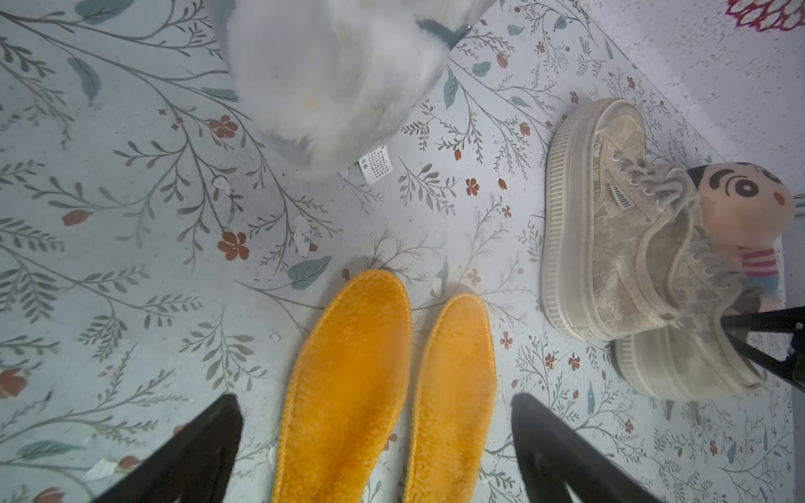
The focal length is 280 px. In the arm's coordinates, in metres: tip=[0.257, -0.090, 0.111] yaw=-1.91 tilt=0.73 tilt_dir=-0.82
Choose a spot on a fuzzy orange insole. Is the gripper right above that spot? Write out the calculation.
Fuzzy orange insole: pixel (348, 386)
Going straight down, the gripper lands at: (328, 357)
Offset right in the picture ~ 0.012 m
Offset up in the picture ~ -0.017 m
Picture right, in the arm's axes = (cos(yaw), sin(yaw)) = (cos(-1.91), sin(-1.91)) = (-0.333, -0.943)
Picture up, in the arm's axes = (-sin(yaw), cos(yaw)) = (0.943, -0.333)
Move = offset right * picture right + offset up * picture up = 0.012 * (-0.333, -0.943) + (-0.017) * (0.943, -0.333) = (-0.020, -0.006) m
Goal = tip + move = (0.257, -0.090) + (-0.020, -0.006) = (0.237, -0.096) m
Distance to move = sqrt((-0.020)**2 + (-0.006)**2) = 0.021 m
Lined up (within 0.02 m)? 0.021 >= 0.02, so no
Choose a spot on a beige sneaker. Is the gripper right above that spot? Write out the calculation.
Beige sneaker: pixel (619, 224)
Going straight down, the gripper lands at: (328, 357)
Offset right in the picture ~ 0.243 m
Offset up in the picture ~ 0.094 m
Picture right, in the arm's axes = (cos(yaw), sin(yaw)) = (cos(-1.91), sin(-1.91)) = (-0.333, -0.943)
Picture up, in the arm's axes = (-sin(yaw), cos(yaw)) = (0.943, -0.333)
Move = offset right * picture right + offset up * picture up = 0.243 * (-0.333, -0.943) + 0.094 * (0.943, -0.333) = (0.008, -0.260) m
Goal = tip + move = (0.257, -0.090) + (0.008, -0.260) = (0.265, -0.350) m
Distance to move = sqrt(0.008**2 + (-0.260)**2) = 0.260 m
Lined up (within 0.02 m)? 0.260 >= 0.02, so no
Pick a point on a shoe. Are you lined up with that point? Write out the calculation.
Shoe: pixel (680, 362)
Going straight down, the gripper lands at: (328, 357)
Offset right in the picture ~ 0.341 m
Offset up in the picture ~ -0.024 m
Picture right, in the arm's axes = (cos(yaw), sin(yaw)) = (cos(-1.91), sin(-1.91)) = (-0.333, -0.943)
Picture up, in the arm's axes = (-sin(yaw), cos(yaw)) = (0.943, -0.333)
Move = offset right * picture right + offset up * picture up = 0.341 * (-0.333, -0.943) + (-0.024) * (0.943, -0.333) = (-0.136, -0.314) m
Goal = tip + move = (0.257, -0.090) + (-0.136, -0.314) = (0.121, -0.404) m
Distance to move = sqrt((-0.136)**2 + (-0.314)**2) = 0.342 m
Lined up (within 0.02 m)? 0.342 >= 0.02, so no
